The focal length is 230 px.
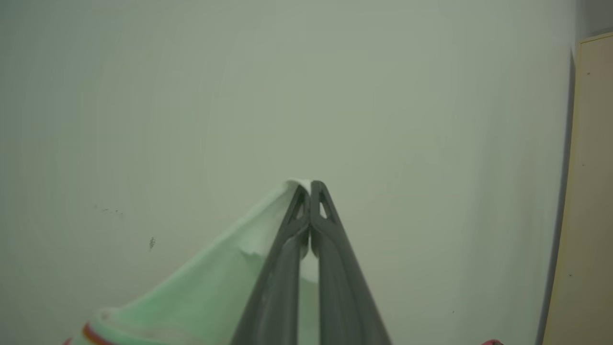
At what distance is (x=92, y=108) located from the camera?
0.178 m

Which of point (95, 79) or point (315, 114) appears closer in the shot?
point (95, 79)

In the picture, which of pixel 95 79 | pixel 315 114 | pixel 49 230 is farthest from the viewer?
pixel 315 114

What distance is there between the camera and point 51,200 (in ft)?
0.537

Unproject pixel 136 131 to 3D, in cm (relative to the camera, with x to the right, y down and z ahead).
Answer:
(-14.4, -4.4, 19.3)

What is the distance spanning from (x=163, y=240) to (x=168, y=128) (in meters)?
0.099

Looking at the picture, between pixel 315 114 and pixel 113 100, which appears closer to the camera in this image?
pixel 113 100

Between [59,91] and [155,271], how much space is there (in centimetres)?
16.5

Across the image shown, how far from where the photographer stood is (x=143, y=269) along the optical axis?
0.634 ft

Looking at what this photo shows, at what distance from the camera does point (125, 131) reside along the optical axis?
0.620 feet

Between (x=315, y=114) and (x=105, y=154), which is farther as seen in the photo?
(x=315, y=114)

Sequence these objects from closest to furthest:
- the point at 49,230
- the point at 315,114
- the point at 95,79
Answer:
the point at 49,230 < the point at 95,79 < the point at 315,114

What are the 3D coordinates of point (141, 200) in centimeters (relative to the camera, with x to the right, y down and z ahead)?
(-14.1, 1.5, 19.4)

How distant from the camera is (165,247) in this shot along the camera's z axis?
202mm

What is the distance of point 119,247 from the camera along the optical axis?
186 mm

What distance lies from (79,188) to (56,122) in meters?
0.053

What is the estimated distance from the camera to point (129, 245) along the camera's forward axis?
0.189m

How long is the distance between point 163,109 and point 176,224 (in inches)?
4.00

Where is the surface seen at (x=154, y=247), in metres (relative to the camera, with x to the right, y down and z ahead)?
(-0.132, 0.056, 0.198)

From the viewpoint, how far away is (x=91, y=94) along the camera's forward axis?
17.9 centimetres

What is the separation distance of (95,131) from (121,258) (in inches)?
4.15

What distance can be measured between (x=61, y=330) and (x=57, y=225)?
0.263ft

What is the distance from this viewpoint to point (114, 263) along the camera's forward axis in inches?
7.20
